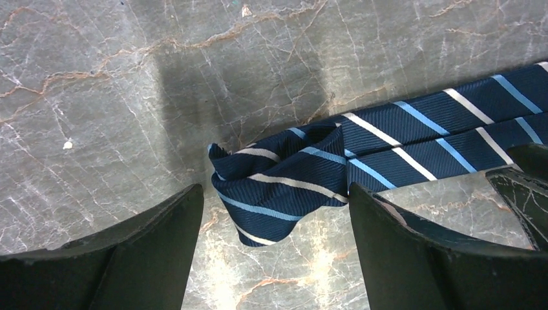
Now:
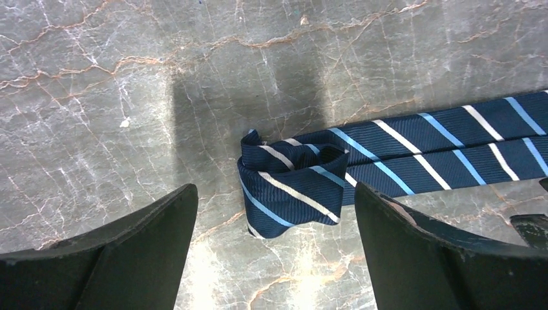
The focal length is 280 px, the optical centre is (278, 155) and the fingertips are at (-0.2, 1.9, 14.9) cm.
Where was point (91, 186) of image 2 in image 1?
[47, 211]
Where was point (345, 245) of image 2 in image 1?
[326, 244]
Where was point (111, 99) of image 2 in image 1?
[47, 121]
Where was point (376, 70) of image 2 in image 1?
[337, 58]
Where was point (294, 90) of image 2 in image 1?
[246, 90]
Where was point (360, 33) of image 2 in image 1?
[314, 19]
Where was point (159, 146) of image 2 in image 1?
[110, 164]
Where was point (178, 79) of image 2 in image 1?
[115, 92]
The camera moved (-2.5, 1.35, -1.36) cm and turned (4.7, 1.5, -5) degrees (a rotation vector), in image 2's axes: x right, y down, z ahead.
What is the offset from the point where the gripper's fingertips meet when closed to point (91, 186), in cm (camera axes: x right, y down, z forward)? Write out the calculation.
In image 1: (47, 211)
Lens distortion: small
Corrected for the turn = (47, 211) rotated by (-4.7, -1.5, 5) degrees = (25, 215)
Shift in x = 25 − 91 = -66 px
Pixels from centre = 25 − 278 = -253 px
Depth = (focal length × move right − pixels from centre × move ahead) ÷ shift = (280 × (-2.5) − (-253) × (-1.36)) ÷ (-66) = (-700 − 344.08) ÷ (-66) = -1044.08 ÷ (-66) = 15.8 cm
Right of the camera ≈ -10.7 cm
Down from the camera ≈ 1.7 cm
Offset = (right, down, depth) − fingertips = (-10.7, 1.7, 15.8) − (-0.2, 1.9, 14.9) = (-10.5, -0.2, 0.9) cm
Between the fingers? no
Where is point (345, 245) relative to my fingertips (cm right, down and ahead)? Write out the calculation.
In image 1: (326, 244)
Lens distortion: small
Corrected for the turn = (326, 244) rotated by (-4.7, -1.5, 5) degrees = (311, 273)
Shift in x = 311 − 345 = -34 px
Pixels from centre = 311 − 278 = 33 px
Depth = (focal length × move right − pixels from centre × move ahead) ÷ shift = (280 × (-2.5) − 33 × (-1.36)) ÷ (-34) = (-700 − (-44.88)) ÷ (-34) = -655.12 ÷ (-34) = 19.3 cm
Right of the camera = (x − centre x) × depth ÷ focal length = (345 − 278) × 19.3 ÷ 280 = 4.6 cm
Down from the camera = (y − centre y) × depth ÷ focal length = (245 − 155) × 19.3 ÷ 280 = 6.2 cm
Offset = (right, down, depth) − fingertips = (4.6, 6.2, 19.3) − (-0.2, 1.9, 14.9) = (4.8, 4.3, 4.4) cm
Between the fingers? no
